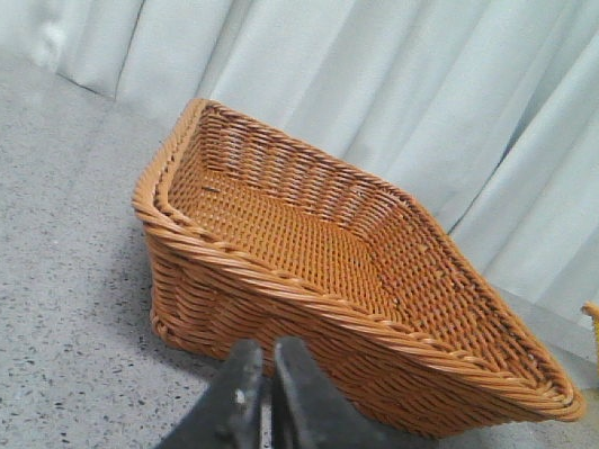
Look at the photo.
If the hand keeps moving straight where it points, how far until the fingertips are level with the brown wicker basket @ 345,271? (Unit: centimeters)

About 31.6 centimeters, forward only.

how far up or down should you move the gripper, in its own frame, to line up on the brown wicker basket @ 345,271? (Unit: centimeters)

Go 10.4 centimeters down.

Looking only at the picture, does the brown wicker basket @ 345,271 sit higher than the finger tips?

Yes.

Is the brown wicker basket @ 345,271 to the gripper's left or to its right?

Right.

